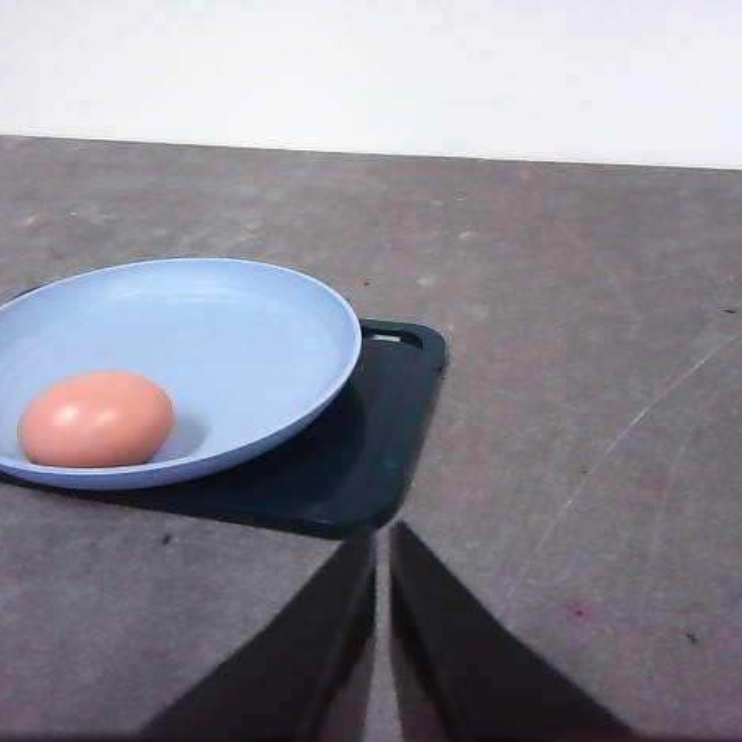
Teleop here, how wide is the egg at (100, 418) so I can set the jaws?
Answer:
4 cm
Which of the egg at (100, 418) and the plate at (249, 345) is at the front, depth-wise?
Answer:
The egg
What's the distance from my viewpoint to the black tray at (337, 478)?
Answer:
30 cm
